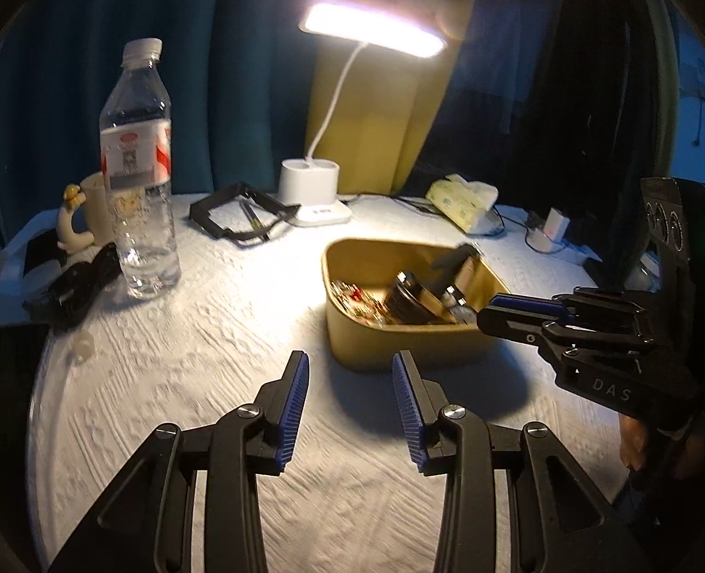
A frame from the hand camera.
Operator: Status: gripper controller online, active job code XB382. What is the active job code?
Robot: The active job code is XB382.
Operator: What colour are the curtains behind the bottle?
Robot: They are dark teal blue.
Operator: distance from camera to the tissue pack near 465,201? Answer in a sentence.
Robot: I'd say 0.436 meters.
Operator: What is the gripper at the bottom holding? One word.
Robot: Nothing
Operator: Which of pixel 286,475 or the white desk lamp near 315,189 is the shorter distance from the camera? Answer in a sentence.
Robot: Pixel 286,475 is nearer.
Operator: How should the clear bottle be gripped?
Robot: Gently, keeping it upright.
